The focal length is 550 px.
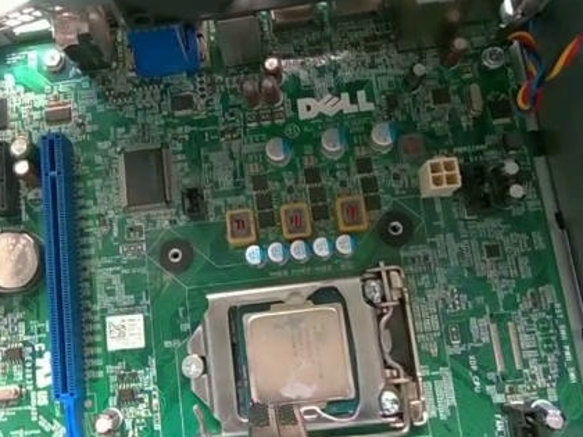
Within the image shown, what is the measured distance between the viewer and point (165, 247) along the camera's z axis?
0.185 meters

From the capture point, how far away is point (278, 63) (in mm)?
184

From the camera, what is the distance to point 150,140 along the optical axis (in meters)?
0.191

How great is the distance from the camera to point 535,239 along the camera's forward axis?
18.6cm

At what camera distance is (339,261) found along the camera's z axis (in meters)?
0.183

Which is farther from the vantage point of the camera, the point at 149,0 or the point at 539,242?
the point at 539,242

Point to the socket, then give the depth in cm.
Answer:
(300, 355), 17.4 cm

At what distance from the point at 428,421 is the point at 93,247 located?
0.406 feet

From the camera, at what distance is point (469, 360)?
17.9 cm

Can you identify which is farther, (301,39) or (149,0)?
(301,39)

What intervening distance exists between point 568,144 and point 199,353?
13.8 centimetres

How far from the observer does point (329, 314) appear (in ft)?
0.576

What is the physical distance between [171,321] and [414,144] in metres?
0.099

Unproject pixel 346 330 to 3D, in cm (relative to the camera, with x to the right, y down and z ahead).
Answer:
(1.7, 3.5, 17.5)

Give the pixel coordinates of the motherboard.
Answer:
(211, 142)

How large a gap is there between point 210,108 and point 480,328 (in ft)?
0.381

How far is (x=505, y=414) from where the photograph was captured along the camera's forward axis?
0.177 m

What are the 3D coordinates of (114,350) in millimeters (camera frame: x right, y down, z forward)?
(-59, 44, 180)
